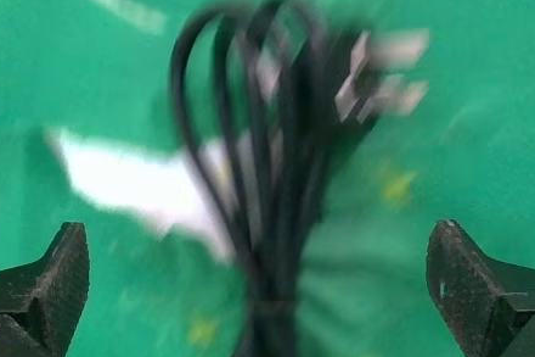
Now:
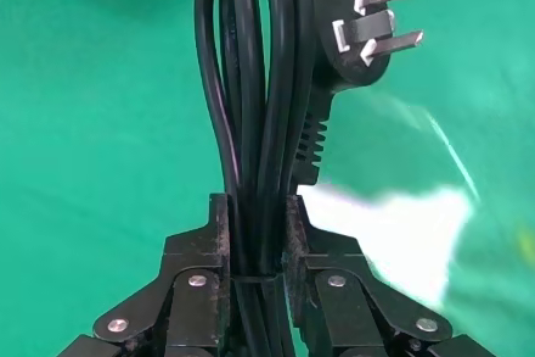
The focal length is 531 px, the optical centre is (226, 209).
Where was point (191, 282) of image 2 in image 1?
on the gripper
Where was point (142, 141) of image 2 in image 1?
out of view
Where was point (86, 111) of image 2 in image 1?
out of view
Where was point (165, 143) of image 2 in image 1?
out of view
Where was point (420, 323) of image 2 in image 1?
on the gripper
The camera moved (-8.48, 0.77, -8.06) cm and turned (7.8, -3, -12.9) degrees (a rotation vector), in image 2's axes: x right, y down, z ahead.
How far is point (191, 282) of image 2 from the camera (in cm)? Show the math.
Same point in image 1: it moves with the camera, so can't triangulate
Depth by eye ≈ 12.1 cm
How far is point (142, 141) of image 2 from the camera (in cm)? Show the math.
Same point in image 1: out of view, so can't triangulate
Depth by eye ≈ 36.3 cm
